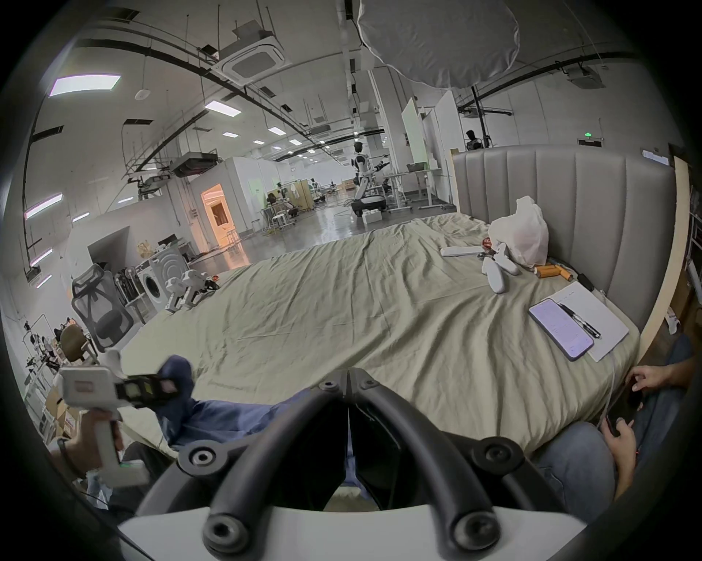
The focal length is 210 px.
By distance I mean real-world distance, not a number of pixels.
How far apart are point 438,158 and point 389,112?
9.087 feet

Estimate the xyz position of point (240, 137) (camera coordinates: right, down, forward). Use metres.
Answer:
(-4.066, -5.233, 5.701)

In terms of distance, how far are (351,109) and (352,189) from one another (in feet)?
10.117

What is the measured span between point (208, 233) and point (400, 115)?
7.475 metres

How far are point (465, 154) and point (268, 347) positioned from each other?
1159 millimetres

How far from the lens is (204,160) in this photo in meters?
5.080

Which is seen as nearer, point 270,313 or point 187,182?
point 270,313

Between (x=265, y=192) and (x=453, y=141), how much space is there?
21.470 feet

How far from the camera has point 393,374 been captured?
13.14 inches

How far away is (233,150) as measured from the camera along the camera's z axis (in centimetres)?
582.3

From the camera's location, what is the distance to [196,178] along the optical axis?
18.715ft

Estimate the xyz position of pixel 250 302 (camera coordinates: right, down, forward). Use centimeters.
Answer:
(-38.2, 8.2, 72.7)

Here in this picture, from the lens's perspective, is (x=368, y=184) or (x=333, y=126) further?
(x=333, y=126)

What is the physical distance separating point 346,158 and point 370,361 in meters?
7.464

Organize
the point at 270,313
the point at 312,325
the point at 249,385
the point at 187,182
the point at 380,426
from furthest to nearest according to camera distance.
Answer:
the point at 187,182 > the point at 270,313 > the point at 312,325 > the point at 249,385 > the point at 380,426

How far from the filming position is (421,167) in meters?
3.286

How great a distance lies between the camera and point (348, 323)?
0.490m

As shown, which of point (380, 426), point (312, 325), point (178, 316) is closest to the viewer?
point (380, 426)

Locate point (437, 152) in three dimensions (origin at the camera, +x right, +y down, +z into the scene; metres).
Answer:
(1.544, -2.299, 3.052)

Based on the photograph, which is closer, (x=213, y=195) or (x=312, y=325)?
(x=312, y=325)

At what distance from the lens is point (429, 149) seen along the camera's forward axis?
322.5 cm

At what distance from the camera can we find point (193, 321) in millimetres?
720

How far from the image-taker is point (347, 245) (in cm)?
102.8
